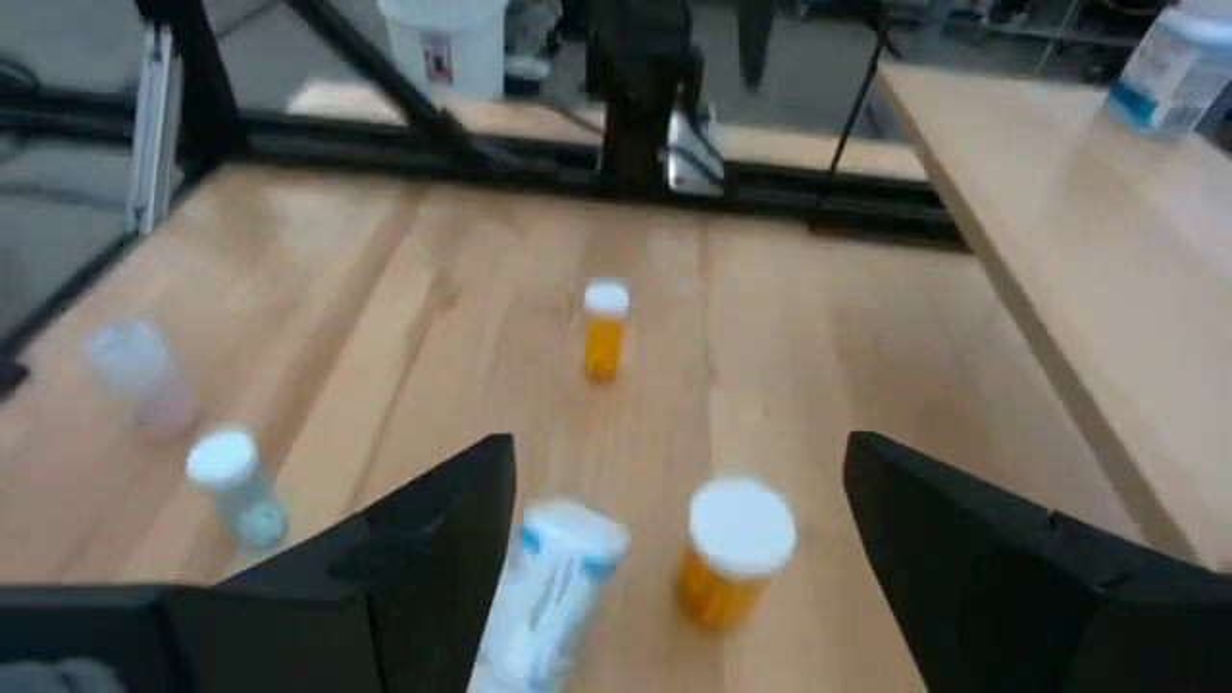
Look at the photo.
### Someone wants to drag the white bottle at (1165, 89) to the cap at (742, 526). Do they drag it right or left in the picture?
left

### Is the 3 centimeters finger gap wide enough to fit the cap at (742, 526)? Return a boolean.
false

### Looking at the cap at (742, 526), would the white bottle have to come closer to the camera or go farther from it to end up there?
closer

### Which way does the cap at (742, 526) have to go in the picture to reach the white bottle? Up or down?
up

